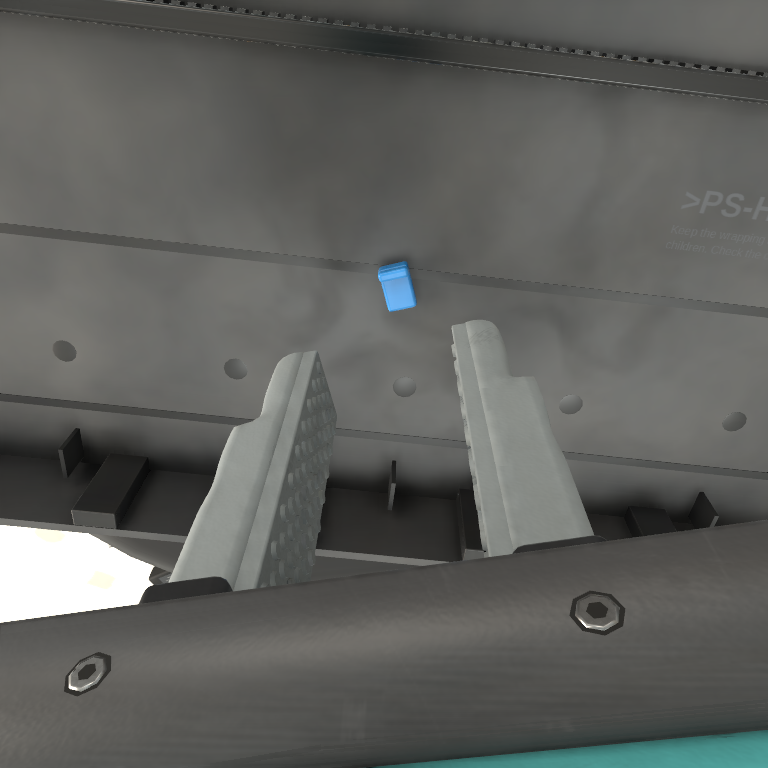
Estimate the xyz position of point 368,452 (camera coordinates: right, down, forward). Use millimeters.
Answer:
(-6, 25, 223)

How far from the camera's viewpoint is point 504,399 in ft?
0.367

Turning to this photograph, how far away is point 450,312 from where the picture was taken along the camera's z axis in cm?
19.5

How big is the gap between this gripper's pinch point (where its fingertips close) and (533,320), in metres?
0.065

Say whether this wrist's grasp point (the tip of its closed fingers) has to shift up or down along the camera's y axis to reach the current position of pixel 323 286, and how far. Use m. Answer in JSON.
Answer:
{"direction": "up", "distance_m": 0.027}

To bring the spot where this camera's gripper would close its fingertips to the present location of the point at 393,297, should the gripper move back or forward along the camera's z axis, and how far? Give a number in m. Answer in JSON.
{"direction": "forward", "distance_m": 0.036}

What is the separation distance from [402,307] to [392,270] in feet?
0.043

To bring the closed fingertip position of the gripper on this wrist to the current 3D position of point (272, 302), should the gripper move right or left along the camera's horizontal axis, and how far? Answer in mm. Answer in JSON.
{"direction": "left", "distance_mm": 37}

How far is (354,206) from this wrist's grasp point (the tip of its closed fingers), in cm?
5.6

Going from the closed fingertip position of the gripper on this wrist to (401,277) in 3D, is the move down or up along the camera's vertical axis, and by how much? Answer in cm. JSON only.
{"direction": "up", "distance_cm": 2.8}

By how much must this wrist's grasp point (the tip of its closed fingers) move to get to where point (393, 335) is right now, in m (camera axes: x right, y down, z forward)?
(0.001, -0.013, 0.047)

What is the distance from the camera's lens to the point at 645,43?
15.7cm

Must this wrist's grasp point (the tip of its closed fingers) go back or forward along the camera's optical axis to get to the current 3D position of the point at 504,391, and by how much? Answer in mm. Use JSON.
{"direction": "back", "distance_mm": 38}

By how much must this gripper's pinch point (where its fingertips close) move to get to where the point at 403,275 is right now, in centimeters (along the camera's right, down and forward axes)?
(0.4, -2.9, 2.9)

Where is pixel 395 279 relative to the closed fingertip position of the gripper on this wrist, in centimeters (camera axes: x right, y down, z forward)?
(0.2, -2.8, 3.3)

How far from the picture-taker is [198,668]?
6.1cm

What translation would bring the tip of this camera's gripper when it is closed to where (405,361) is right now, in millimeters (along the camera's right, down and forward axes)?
(5, -5, 52)

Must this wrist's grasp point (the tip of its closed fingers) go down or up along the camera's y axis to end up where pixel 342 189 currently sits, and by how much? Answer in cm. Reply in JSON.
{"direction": "up", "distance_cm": 5.2}
